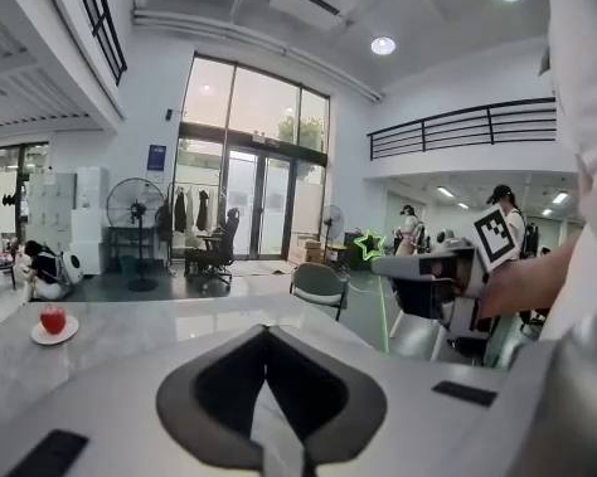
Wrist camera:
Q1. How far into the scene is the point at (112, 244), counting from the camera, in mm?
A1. It's 2120 millimeters away.

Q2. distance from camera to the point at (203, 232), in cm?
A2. About 297.0 centimeters.

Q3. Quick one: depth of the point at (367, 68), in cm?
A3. About 399.7 centimeters from the camera.

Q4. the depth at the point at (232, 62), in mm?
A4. 3057 millimeters, roughly.

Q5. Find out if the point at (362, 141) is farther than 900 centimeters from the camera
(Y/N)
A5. N

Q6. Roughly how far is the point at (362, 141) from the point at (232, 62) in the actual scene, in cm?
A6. roughly 381.4 centimeters

